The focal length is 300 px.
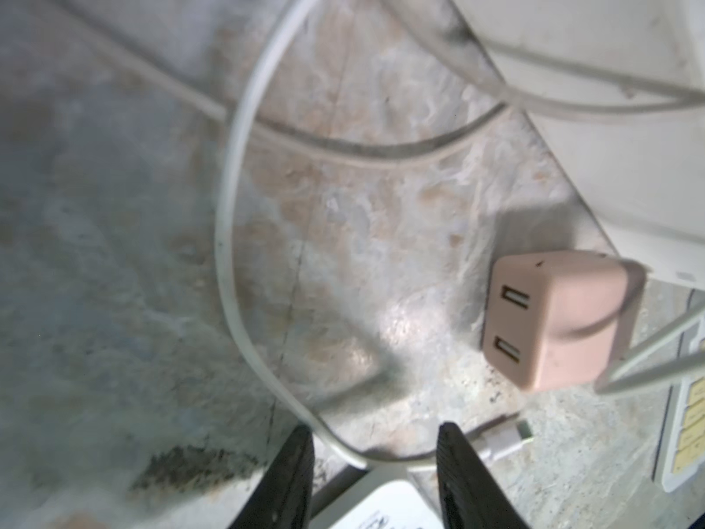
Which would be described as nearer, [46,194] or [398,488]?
[46,194]

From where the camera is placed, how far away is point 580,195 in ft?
0.366

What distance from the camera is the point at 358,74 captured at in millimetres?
82

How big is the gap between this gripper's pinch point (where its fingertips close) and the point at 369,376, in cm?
1.8

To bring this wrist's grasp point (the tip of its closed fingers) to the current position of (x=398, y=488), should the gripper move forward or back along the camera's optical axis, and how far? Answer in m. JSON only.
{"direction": "forward", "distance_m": 0.017}

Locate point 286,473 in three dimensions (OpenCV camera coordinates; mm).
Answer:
(-16, 49, 74)

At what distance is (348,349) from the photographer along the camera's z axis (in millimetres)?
99

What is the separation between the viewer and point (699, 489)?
0.221m

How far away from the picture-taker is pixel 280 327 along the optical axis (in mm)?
91

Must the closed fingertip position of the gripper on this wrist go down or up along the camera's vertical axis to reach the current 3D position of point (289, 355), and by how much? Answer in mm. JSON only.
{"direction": "up", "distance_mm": 25}

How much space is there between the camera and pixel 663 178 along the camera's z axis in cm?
7.8

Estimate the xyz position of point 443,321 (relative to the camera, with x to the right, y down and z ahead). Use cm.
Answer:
(3.4, 2.0, 10.7)

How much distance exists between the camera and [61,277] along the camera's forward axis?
7.4cm

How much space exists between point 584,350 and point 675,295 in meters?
0.110

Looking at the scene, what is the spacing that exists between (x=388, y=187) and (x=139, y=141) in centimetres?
6.3

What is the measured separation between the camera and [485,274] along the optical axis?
0.352ft

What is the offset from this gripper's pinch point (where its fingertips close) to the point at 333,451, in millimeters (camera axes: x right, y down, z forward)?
(-14, 10, 11)

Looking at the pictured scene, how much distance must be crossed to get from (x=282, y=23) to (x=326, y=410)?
105 millimetres

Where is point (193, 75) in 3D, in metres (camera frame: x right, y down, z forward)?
(-0.036, -0.041, 0.072)

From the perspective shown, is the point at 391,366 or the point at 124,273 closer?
the point at 124,273

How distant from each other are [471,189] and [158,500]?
132mm

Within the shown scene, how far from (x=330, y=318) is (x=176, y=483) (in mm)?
64

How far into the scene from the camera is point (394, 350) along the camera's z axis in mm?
104

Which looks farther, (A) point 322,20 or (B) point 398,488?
(B) point 398,488

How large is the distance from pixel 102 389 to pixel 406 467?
0.339ft
